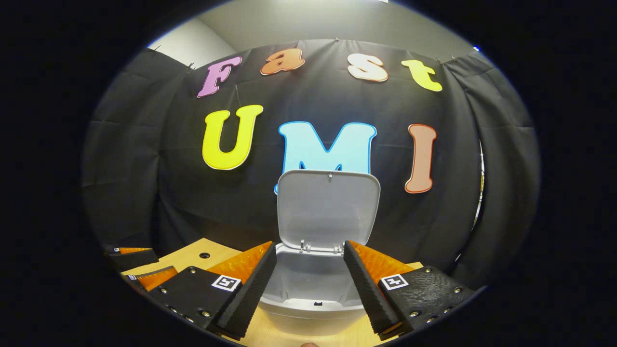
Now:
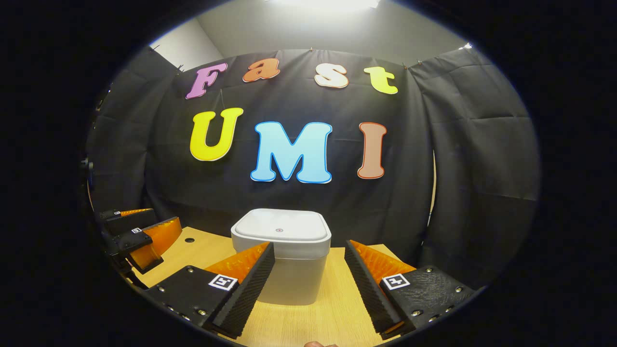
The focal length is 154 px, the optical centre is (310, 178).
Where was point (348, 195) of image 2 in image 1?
[393, 212]
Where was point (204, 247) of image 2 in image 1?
hidden
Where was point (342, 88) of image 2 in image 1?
[382, 82]
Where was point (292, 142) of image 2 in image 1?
[327, 148]
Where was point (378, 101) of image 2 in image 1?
[424, 99]
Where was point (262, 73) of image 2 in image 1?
[283, 65]
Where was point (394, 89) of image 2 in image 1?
[438, 86]
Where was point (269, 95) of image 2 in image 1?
[294, 89]
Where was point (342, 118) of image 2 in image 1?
[387, 119]
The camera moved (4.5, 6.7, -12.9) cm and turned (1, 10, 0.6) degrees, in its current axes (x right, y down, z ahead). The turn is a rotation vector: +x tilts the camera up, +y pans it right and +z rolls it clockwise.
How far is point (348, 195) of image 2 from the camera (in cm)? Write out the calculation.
In image 1: (393, 212)
Lens distortion: too large to triangulate
Depth by eye ≈ 69.1 cm
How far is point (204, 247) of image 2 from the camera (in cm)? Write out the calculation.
In image 1: hidden, so can't triangulate
Depth by eye ≈ 49.7 cm
